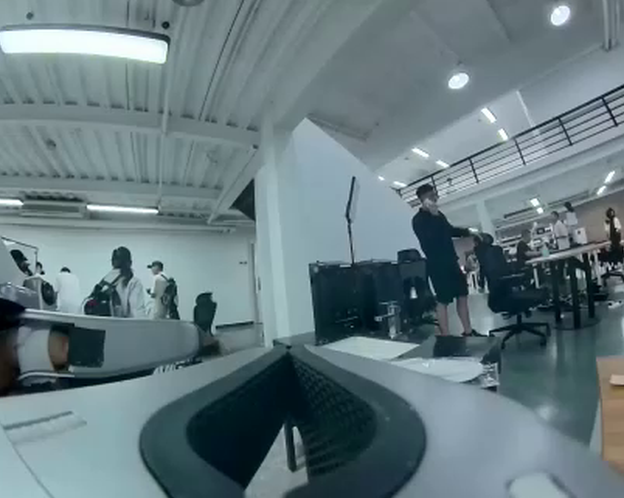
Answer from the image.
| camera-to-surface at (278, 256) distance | 1.87 m. |
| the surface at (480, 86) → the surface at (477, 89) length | 0.13 m. |
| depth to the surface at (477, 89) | 4.89 m. |
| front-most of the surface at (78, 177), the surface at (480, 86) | The surface at (78, 177). |
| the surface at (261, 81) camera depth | 1.72 m. |
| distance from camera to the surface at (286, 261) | 1.84 m. |
